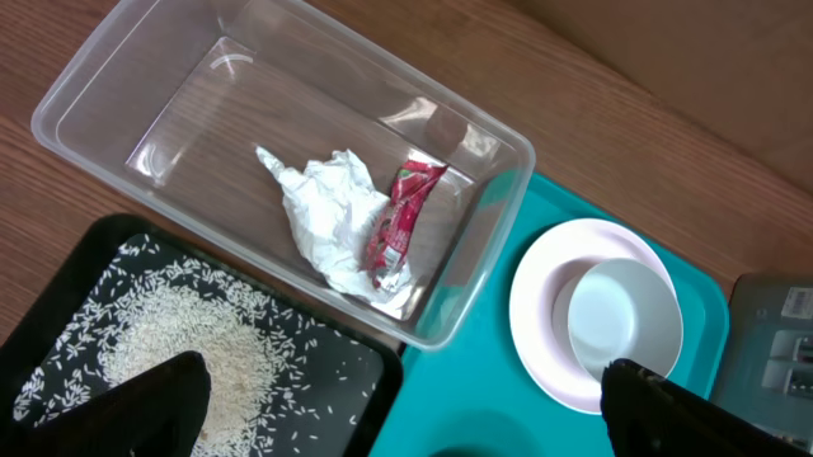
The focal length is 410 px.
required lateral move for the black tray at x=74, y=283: left
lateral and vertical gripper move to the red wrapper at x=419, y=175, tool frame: 0.5in right, 2.2in down
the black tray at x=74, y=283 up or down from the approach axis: down
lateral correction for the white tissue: left
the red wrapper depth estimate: 15.6in
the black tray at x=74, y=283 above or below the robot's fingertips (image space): above
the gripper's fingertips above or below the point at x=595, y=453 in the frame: above
